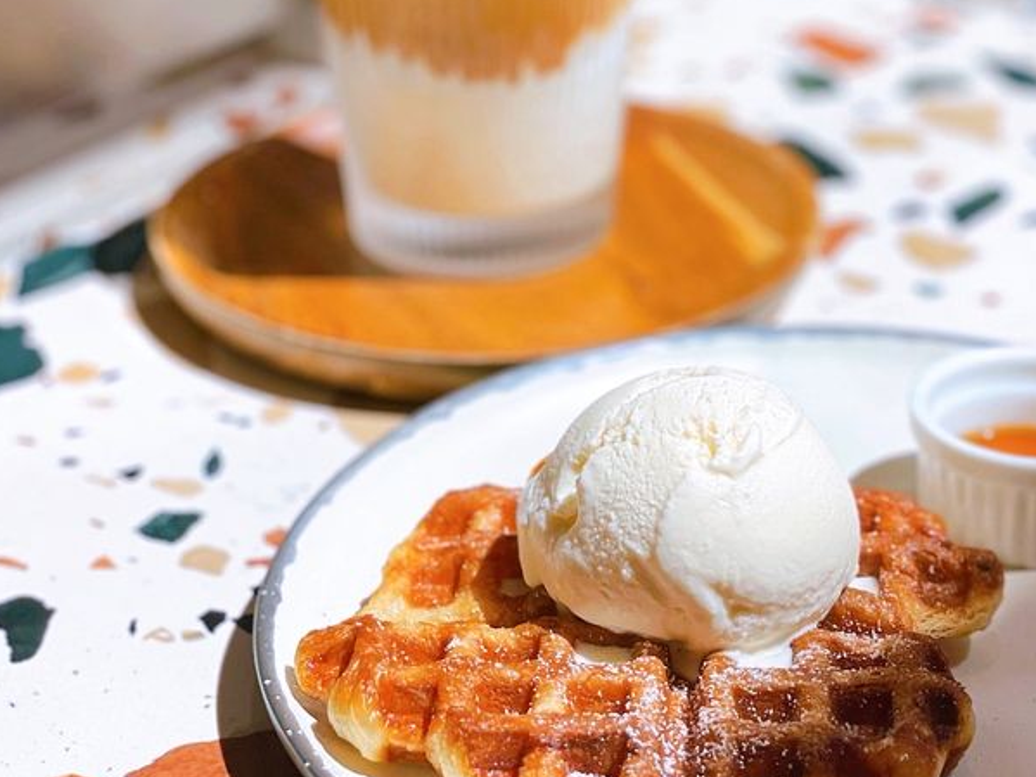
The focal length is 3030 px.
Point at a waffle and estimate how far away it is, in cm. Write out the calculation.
Location: (628, 698)
Endpoints: (301, 648), (965, 741)
Apparent size = sqrt((965 - 301)^2 + (741 - 648)^2) = 670 px
Actual size: about 10.9 cm
Depth = focal length * actual size / apparent size = 3030 * 10.9 / 670 = 49.3 cm
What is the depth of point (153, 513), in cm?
58.3
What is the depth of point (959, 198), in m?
0.72
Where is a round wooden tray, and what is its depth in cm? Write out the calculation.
Location: (471, 331)
Endpoints: (166, 286), (815, 231)
Apparent size = sqrt((815 - 166)^2 + (286 - 231)^2) = 651 px
Actual size: about 14.2 cm
Depth = focal length * actual size / apparent size = 3030 * 14.2 / 651 = 66.1 cm
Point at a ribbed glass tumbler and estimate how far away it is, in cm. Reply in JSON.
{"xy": [478, 7], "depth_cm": 64.0}
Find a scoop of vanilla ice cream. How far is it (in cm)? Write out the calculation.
Location: (692, 514)
Endpoints: (519, 504), (858, 526)
Apparent size = sqrt((858 - 519)^2 + (526 - 504)^2) = 340 px
Actual size: about 5.7 cm
Depth = focal length * actual size / apparent size = 3030 * 5.7 / 340 = 50.8 cm
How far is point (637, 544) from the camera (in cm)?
50.4
